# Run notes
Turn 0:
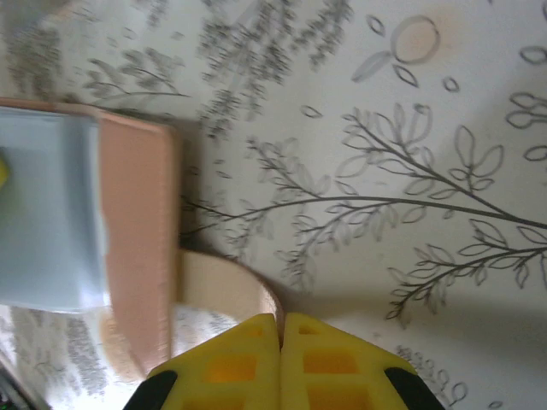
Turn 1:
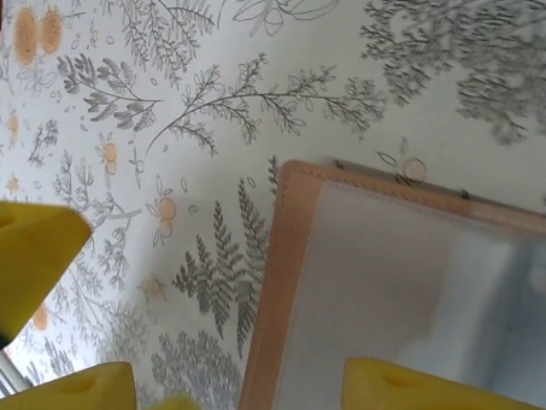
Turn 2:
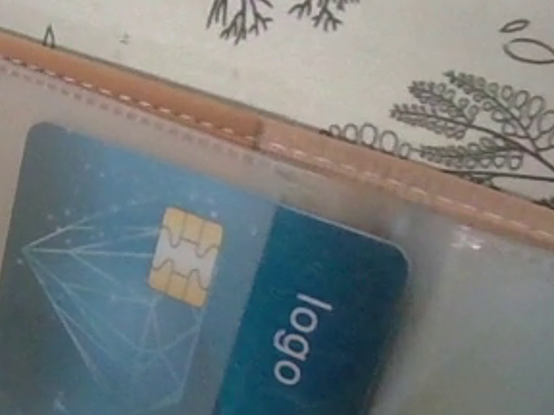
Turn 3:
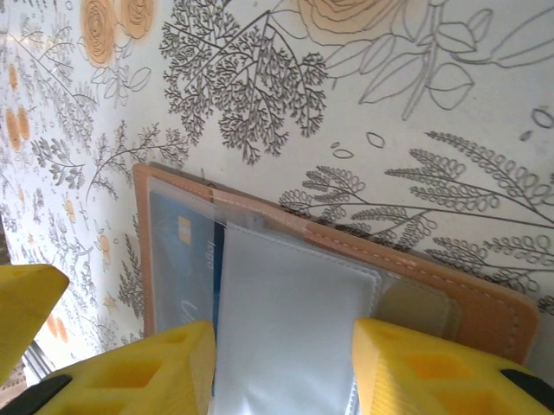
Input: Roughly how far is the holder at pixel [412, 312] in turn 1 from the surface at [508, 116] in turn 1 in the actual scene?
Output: Approximately 0.065 m.
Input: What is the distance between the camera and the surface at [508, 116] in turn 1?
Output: Its depth is about 0.132 m.
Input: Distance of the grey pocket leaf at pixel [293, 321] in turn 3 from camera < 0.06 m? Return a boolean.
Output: False
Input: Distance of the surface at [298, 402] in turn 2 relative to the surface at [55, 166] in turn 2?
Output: It comes to 0.048 m.
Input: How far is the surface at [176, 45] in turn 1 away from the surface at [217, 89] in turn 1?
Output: The distance is about 0.036 m.
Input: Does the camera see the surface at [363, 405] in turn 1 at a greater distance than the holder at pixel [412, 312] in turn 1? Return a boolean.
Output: False
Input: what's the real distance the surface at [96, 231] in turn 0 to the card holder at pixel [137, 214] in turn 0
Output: Close to 0.051 m.
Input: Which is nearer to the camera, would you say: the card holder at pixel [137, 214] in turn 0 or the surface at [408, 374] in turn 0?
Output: Pretty sure it's the surface at [408, 374] in turn 0.
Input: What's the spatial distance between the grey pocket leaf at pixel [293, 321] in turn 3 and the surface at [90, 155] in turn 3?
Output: Just about 0.171 m.
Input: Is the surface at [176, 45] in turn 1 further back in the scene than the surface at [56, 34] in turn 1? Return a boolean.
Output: False
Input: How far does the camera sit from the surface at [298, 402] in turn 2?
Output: Approximately 0.098 m.
